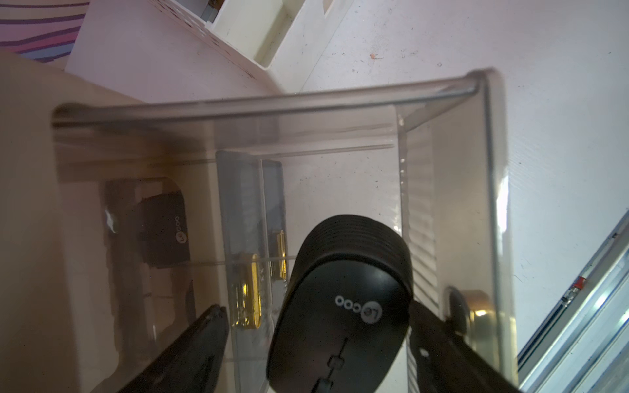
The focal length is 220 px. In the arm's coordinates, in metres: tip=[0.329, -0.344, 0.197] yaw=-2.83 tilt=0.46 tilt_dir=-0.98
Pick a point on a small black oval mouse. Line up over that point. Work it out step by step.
Small black oval mouse: pixel (339, 333)
Going straight down, the gripper lands at: (316, 315)
Offset right in the image ≈ 0.011 m
Offset up in the image ≈ -0.008 m
Image right, in the arm's axes = (cos(yaw), sin(yaw)) = (cos(-2.83), sin(-2.83)) = (-0.952, -0.307)
Image up, in the arm's axes = (-sin(yaw), cos(yaw)) = (0.307, -0.952)
Move = offset right × image right + offset up × image up = 0.011 × (-0.952, -0.307) + (-0.008) × (0.307, -0.952) = (-0.013, 0.004) m
Goal = tip + move = (0.329, -0.344) + (-0.013, 0.004) = (0.316, -0.340) m
Length of the move = √((-0.013)² + 0.004²) = 0.014 m
Lined up already (within 0.02 m)? 0.014 < 0.02, so yes
